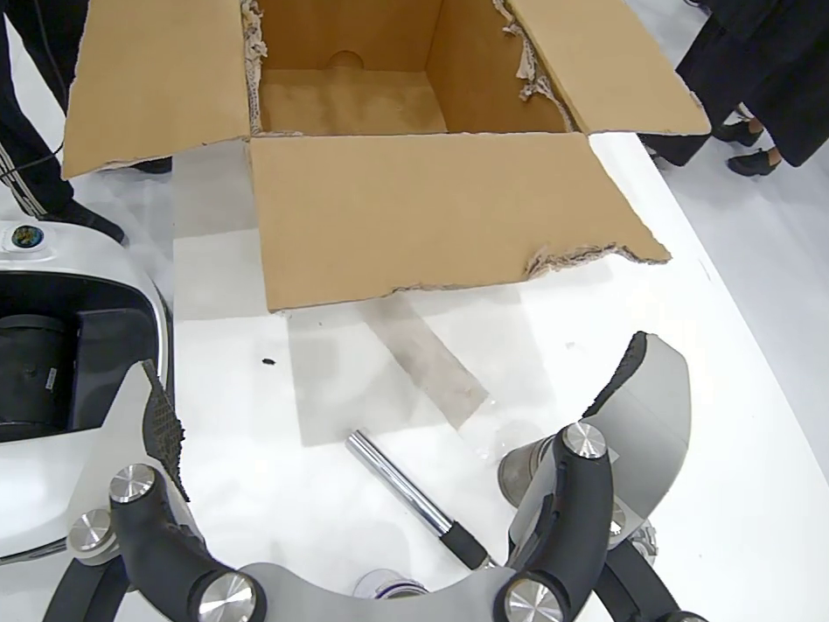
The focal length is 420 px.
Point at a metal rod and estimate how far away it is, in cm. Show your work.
Position in the image: (365, 450)
Edge pixels: (349, 436), (448, 531)
Size in pixels = sqrt((448 - 349)^2 + (531 - 436)^2) = 137 px
True size: about 10.4 cm
Distance from the camera = focal length * true size / size in pixels = 420 * 10.4 / 137 = 31.9 cm
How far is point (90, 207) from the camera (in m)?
1.11
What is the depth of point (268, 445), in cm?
32.9
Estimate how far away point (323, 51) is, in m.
0.48
